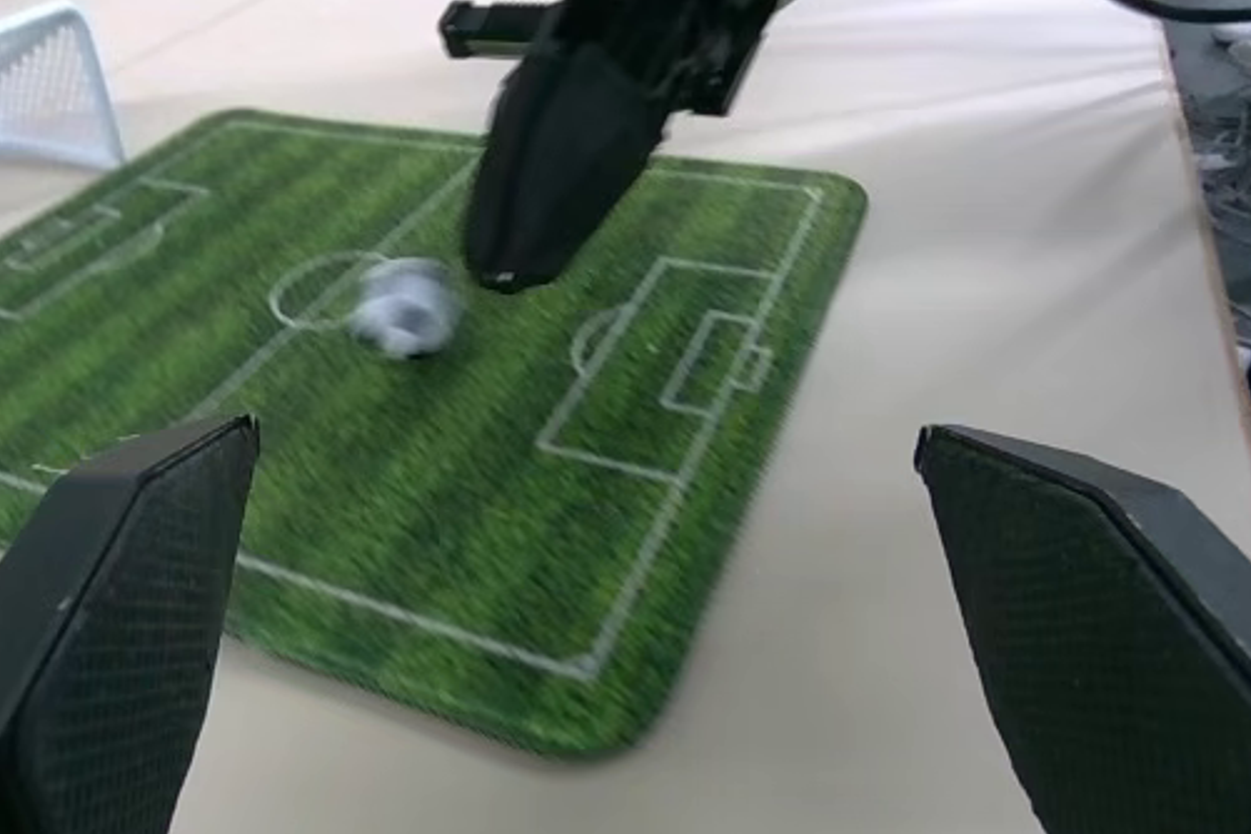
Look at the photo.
the ball width, estimated - 25 mm
